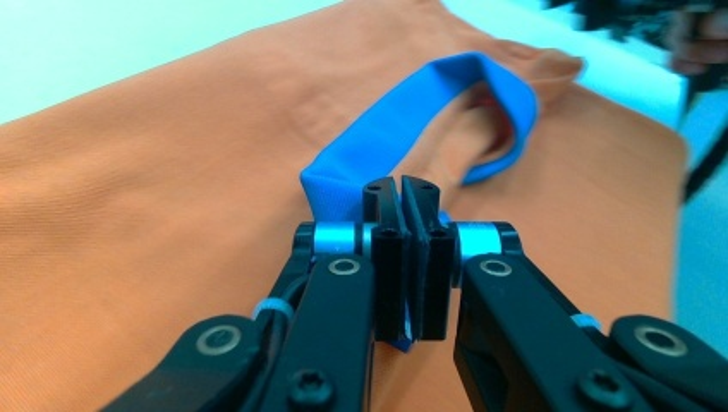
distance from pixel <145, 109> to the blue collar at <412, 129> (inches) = 6
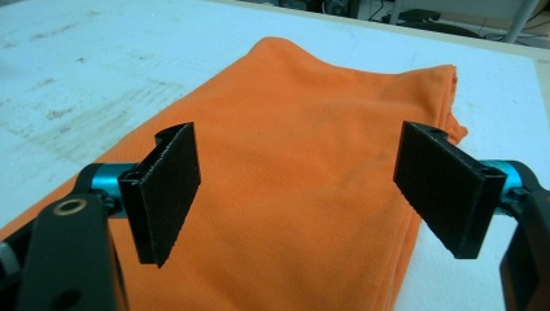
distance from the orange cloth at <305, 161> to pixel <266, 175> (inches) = 1
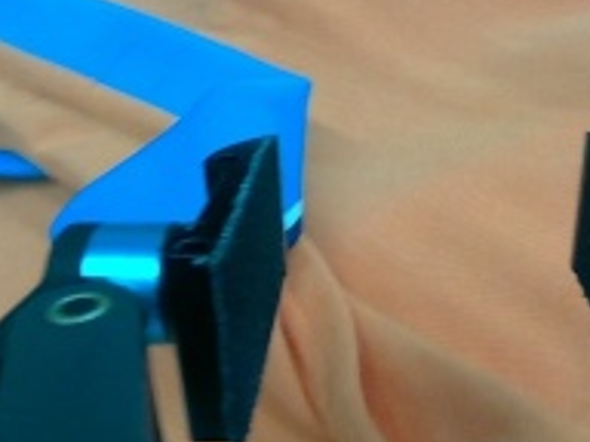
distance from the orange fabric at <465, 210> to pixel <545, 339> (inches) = 2
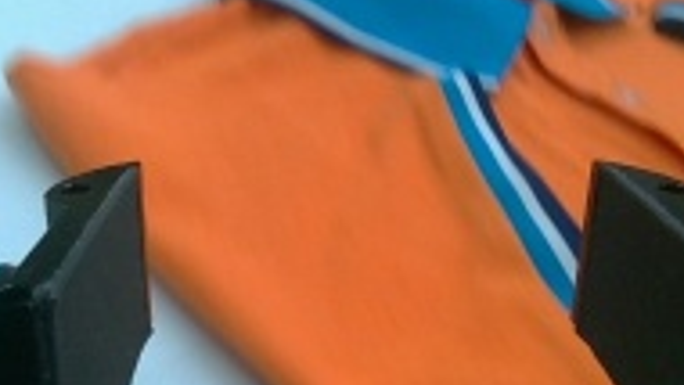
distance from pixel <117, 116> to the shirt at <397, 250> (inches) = 4
